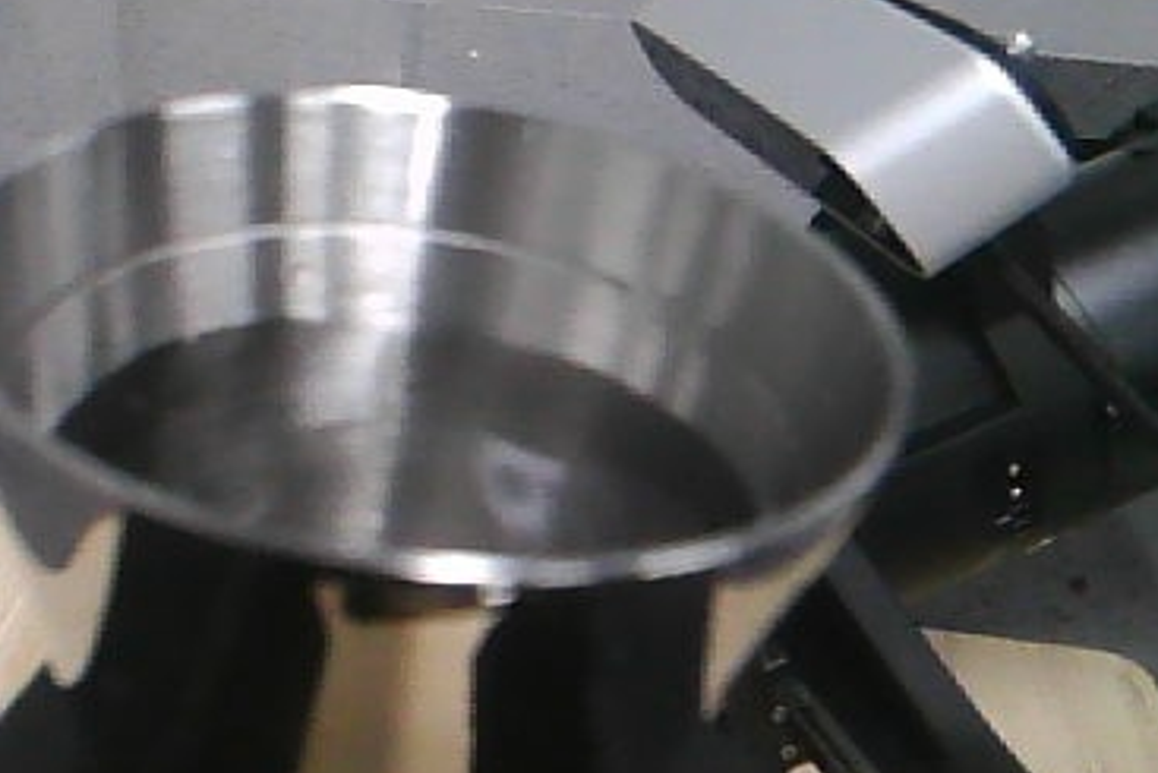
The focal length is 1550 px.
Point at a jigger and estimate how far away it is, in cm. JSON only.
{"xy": [424, 433], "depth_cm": 11.1}
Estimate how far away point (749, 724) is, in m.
0.236
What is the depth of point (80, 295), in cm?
9.8
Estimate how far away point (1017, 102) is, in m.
0.218
